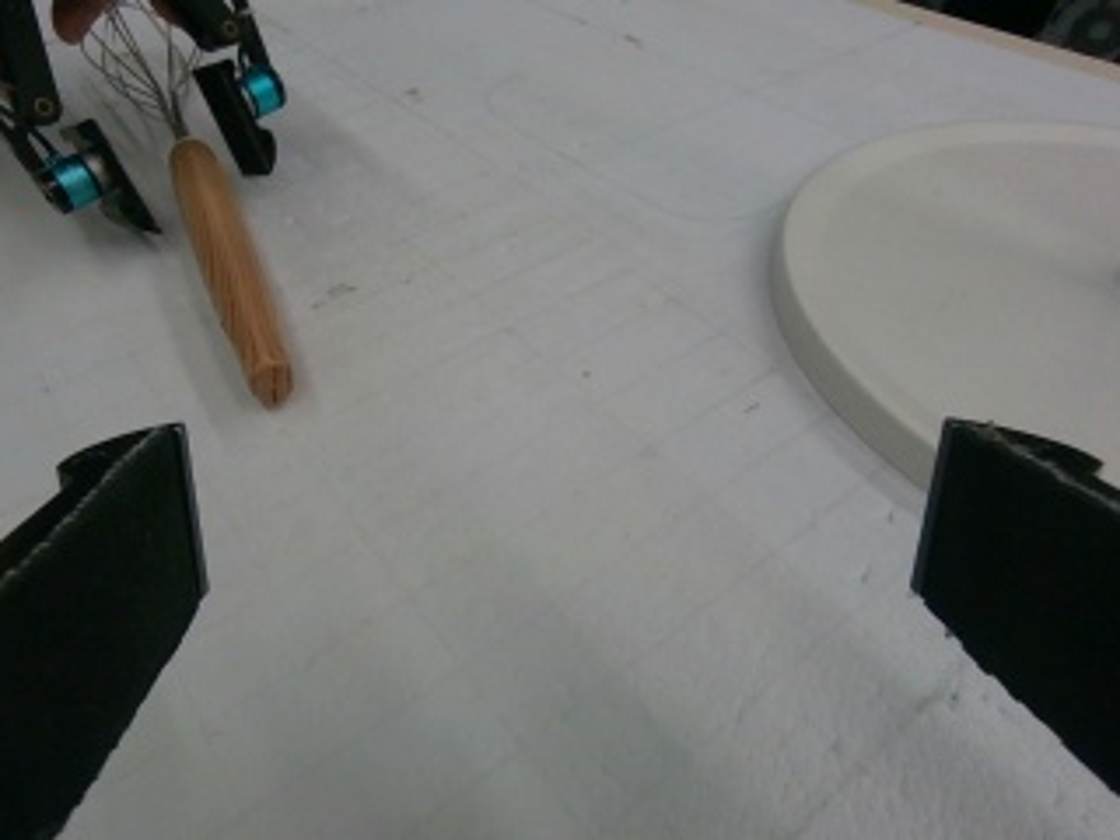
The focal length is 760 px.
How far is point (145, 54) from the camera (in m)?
0.38
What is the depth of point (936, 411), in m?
0.18
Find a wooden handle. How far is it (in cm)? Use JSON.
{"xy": [232, 267], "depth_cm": 21.8}
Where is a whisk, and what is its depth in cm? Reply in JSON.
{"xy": [152, 92], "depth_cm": 34.6}
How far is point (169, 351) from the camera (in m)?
0.22
